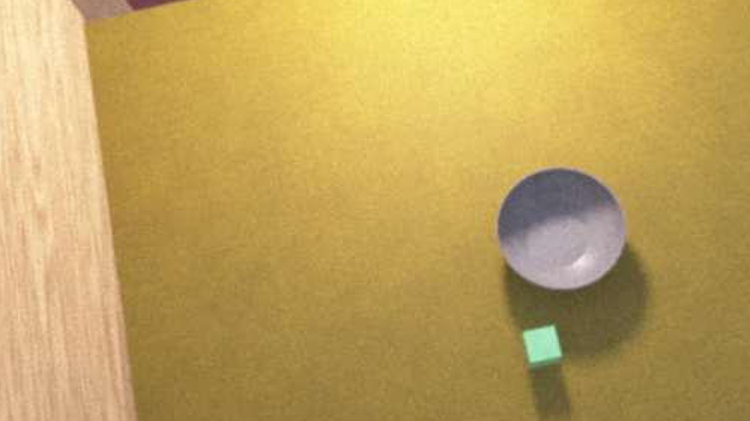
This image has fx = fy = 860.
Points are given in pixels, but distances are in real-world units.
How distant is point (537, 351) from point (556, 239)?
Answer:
16.8 centimetres
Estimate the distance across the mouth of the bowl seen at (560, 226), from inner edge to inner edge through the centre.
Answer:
16.5 centimetres
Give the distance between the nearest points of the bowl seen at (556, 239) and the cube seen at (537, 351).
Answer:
4.6 centimetres
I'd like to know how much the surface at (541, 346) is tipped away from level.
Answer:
0°
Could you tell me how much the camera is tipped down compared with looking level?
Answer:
68°
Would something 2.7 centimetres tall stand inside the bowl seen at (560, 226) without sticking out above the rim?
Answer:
yes
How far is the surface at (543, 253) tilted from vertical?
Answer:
89°
